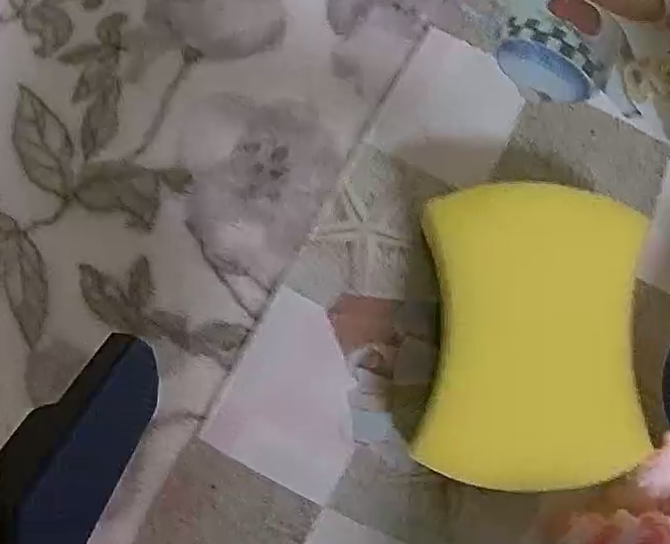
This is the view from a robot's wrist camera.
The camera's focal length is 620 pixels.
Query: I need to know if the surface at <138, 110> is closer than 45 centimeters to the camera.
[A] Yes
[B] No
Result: A
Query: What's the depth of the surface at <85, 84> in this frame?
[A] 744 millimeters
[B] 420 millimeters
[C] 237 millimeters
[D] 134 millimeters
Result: C
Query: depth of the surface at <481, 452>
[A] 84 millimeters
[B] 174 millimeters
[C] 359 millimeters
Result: B
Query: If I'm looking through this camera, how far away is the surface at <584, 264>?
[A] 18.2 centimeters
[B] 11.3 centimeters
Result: A
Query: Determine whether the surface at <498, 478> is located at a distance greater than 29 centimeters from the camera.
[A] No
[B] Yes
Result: A
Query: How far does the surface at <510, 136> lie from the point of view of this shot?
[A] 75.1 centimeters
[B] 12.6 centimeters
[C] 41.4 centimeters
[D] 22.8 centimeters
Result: D
